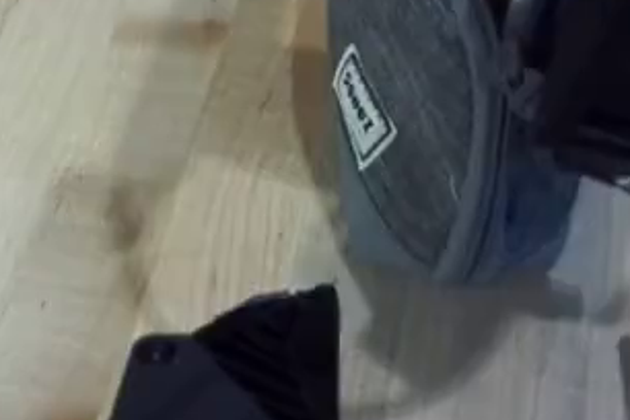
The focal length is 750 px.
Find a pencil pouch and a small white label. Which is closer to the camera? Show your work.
Pencil pouch: pixel (456, 198), depth ≈ 21.4 cm
Small white label: pixel (373, 130), depth ≈ 23.8 cm
Compare the depths: 21.4 < 23.8
Answer: pencil pouch
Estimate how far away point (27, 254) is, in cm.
26.7
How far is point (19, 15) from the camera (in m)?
0.311
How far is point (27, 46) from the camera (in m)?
0.305
